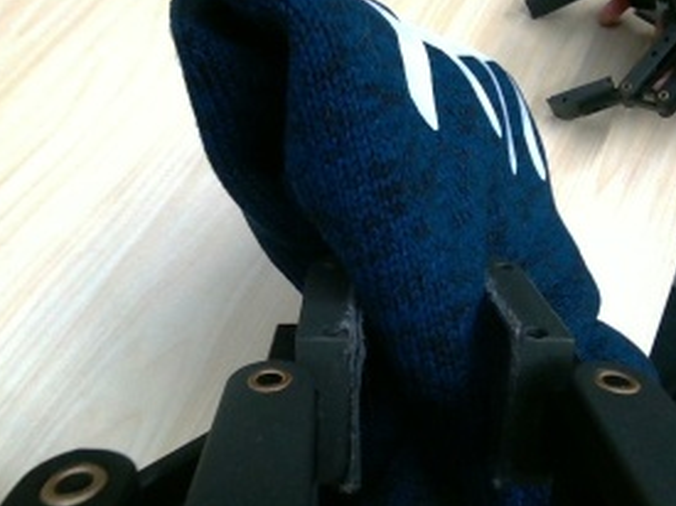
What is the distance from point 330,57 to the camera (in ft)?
0.265

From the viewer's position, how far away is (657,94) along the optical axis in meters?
0.307

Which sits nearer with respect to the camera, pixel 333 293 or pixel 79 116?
pixel 333 293

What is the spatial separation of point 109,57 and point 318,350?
314 mm

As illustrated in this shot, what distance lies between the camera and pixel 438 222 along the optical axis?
87 millimetres

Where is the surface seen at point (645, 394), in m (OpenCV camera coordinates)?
(0.039, 0.018, 0.065)

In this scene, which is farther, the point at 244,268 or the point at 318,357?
the point at 244,268

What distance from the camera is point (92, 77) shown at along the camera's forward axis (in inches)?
12.73

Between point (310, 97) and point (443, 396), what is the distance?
5.2 centimetres

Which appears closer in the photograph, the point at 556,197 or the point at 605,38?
the point at 556,197

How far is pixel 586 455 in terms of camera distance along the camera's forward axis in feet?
0.204

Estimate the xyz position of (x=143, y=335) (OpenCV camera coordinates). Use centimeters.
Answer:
(-10.0, 4.3, 27.9)

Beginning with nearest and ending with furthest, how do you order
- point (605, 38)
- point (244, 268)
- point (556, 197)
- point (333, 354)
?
point (333, 354)
point (244, 268)
point (556, 197)
point (605, 38)

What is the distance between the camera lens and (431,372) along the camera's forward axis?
0.285 ft

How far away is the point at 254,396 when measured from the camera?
0.067 m

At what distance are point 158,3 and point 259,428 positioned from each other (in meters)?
0.352

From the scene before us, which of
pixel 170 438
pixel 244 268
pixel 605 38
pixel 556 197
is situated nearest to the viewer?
pixel 170 438

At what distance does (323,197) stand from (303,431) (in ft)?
0.121

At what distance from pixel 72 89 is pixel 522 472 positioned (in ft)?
1.075

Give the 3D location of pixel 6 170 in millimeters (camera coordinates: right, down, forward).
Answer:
(-180, -45, 298)

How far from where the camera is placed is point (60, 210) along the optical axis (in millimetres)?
295

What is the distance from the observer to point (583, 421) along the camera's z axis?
0.064 metres

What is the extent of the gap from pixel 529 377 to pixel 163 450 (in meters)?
0.233
